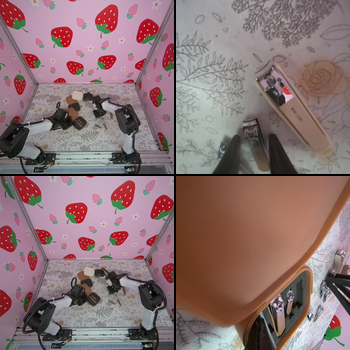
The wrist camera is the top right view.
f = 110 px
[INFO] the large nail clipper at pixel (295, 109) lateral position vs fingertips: 28 millimetres to the right
